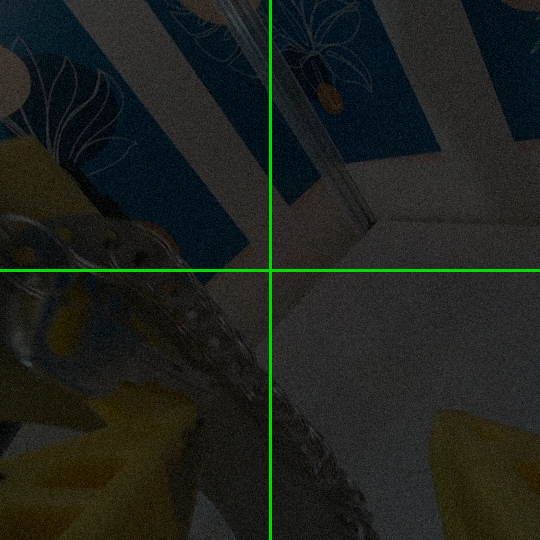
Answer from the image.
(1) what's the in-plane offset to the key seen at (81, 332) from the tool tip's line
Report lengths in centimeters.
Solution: Left by 4.7 centimeters, up by 2.2 centimeters
